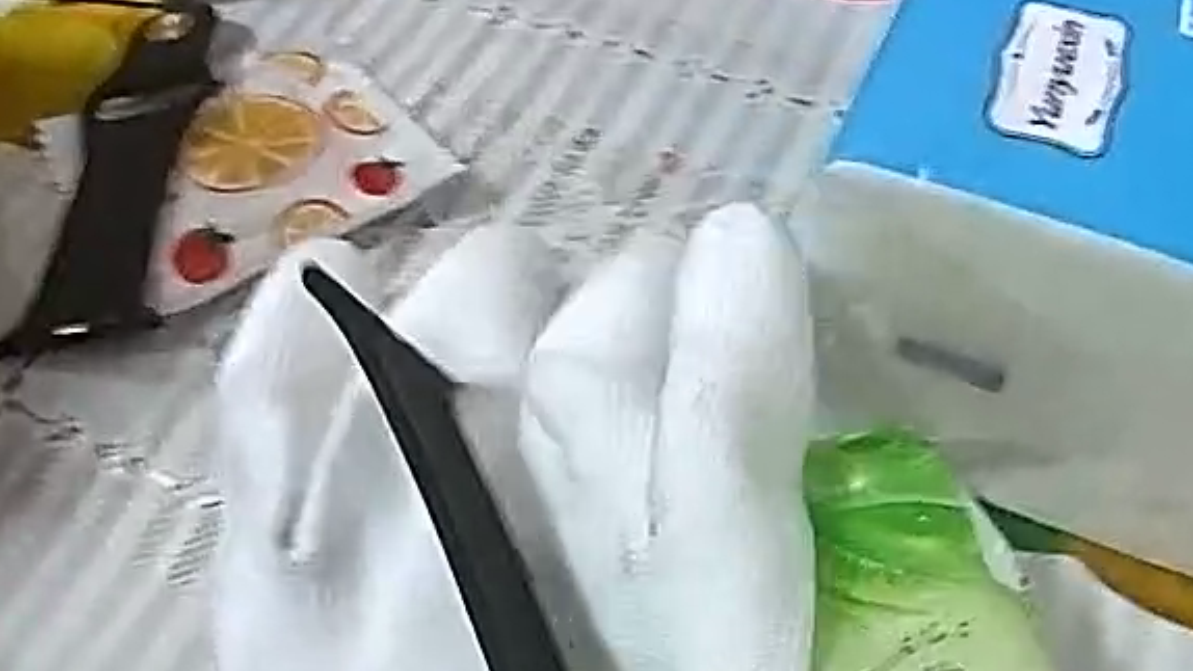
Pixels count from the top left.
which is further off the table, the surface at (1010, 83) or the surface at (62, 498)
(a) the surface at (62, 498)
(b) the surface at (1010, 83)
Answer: b
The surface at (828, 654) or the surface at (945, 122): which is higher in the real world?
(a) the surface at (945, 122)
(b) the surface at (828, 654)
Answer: a
